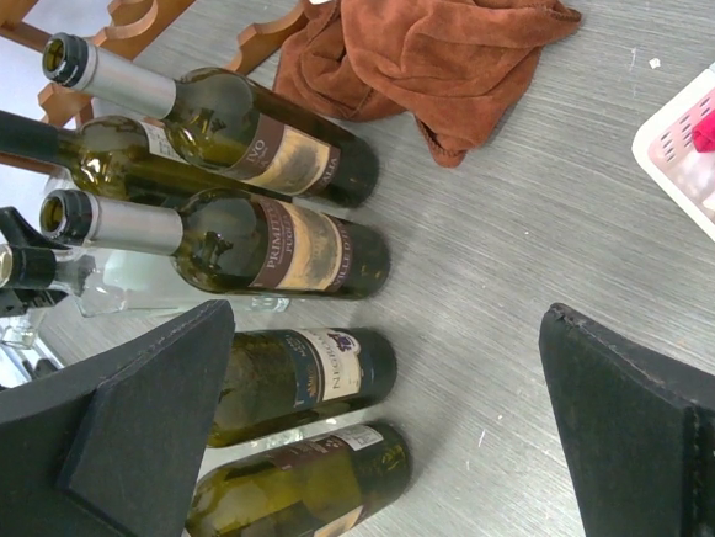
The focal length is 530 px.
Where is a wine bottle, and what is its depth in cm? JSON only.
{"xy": [305, 376], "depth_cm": 37.1}
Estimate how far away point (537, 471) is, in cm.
41.9
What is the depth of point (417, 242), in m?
0.493
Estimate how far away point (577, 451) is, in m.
0.118
